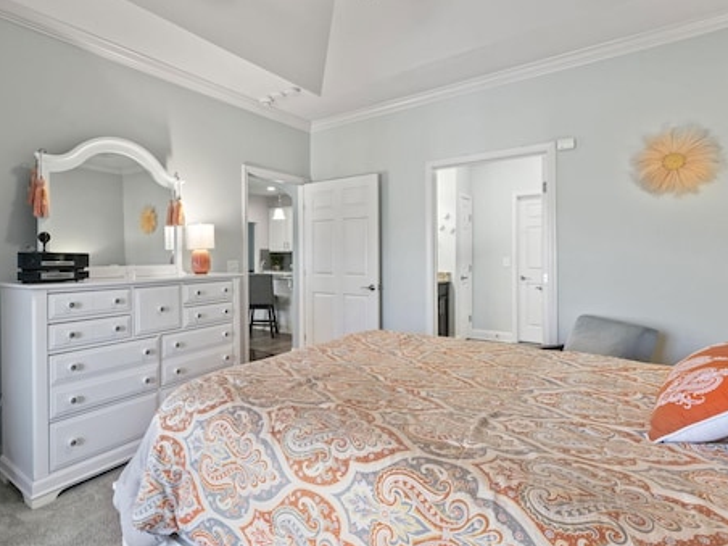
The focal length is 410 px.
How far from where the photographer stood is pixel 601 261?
10.8ft

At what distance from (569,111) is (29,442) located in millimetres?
4075

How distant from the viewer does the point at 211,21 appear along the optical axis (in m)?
2.53

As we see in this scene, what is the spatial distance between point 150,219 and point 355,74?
2.02 m

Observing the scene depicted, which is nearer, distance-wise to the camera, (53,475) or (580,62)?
(53,475)

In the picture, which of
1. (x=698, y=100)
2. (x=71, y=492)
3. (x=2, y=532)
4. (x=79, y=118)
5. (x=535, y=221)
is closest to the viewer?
(x=2, y=532)

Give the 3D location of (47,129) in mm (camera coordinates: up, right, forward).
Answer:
(909, -2004, 2308)

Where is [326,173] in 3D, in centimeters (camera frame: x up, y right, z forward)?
(110, -45, 447)

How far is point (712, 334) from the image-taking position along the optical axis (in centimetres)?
301

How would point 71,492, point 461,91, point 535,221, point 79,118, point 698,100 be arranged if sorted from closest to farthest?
point 71,492 < point 79,118 < point 698,100 < point 461,91 < point 535,221

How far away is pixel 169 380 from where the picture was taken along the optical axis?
8.18ft

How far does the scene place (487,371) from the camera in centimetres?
186

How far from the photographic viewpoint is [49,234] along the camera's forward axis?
2.20 m

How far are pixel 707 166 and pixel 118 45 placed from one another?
3974mm

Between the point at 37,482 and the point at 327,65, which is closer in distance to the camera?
the point at 37,482

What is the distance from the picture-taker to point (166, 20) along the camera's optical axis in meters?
2.32

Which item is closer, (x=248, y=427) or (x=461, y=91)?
(x=248, y=427)

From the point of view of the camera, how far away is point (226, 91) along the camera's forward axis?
3438 mm

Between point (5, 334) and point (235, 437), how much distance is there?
1.79m

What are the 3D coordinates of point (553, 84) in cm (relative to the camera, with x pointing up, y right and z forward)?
(146, 141, 337)

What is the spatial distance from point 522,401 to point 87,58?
10.5 feet

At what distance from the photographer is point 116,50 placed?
261cm

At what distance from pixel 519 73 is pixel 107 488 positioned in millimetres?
4020
